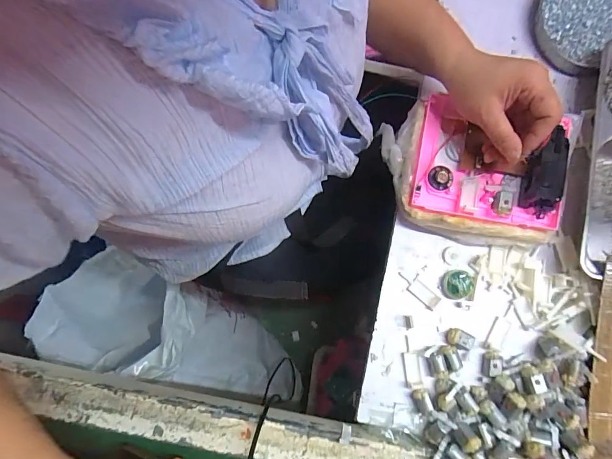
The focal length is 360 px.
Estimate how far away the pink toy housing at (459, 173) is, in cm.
39.8
